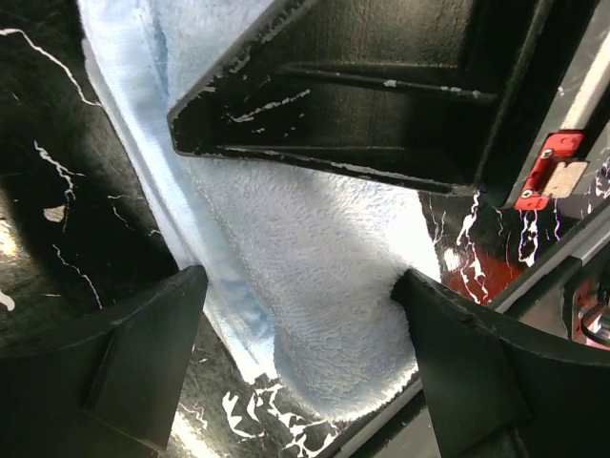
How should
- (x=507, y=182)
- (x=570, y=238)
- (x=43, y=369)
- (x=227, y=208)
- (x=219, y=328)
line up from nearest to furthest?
(x=43, y=369), (x=507, y=182), (x=227, y=208), (x=219, y=328), (x=570, y=238)

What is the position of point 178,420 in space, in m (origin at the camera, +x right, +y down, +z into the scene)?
(-0.059, 0.087, 0.171)

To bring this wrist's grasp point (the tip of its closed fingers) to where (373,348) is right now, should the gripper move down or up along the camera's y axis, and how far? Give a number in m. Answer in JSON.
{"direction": "down", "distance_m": 0.022}

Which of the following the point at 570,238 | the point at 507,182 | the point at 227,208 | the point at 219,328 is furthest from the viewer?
the point at 570,238

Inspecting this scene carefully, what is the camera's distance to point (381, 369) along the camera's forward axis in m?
0.13

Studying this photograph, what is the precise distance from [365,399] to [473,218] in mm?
154

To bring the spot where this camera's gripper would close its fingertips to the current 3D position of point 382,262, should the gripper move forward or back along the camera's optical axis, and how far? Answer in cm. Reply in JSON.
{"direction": "back", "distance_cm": 2.2}

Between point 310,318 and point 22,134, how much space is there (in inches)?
4.28

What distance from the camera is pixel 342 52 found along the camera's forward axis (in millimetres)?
81

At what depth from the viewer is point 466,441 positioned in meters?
0.09

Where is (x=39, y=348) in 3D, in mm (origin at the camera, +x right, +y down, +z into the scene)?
(-49, 21, 68)

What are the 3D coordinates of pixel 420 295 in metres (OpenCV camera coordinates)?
(0.038, 0.021, 0.124)

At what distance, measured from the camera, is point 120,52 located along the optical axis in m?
0.11

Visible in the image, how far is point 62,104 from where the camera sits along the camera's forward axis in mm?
117

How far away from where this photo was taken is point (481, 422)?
0.267 ft

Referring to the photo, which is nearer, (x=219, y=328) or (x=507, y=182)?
(x=507, y=182)

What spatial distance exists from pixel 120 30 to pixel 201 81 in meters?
0.04

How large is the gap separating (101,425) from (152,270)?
75 mm

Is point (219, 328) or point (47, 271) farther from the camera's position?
point (219, 328)

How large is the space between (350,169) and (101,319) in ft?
0.24

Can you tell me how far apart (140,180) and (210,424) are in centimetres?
12.2

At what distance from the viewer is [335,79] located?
0.08 m

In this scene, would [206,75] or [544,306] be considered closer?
[206,75]

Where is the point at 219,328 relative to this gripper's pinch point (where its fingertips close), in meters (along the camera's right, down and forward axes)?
(-0.037, 0.024, 0.019)

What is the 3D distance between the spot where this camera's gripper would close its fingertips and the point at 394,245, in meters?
0.04

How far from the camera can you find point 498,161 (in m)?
0.08

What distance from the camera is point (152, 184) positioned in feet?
0.44
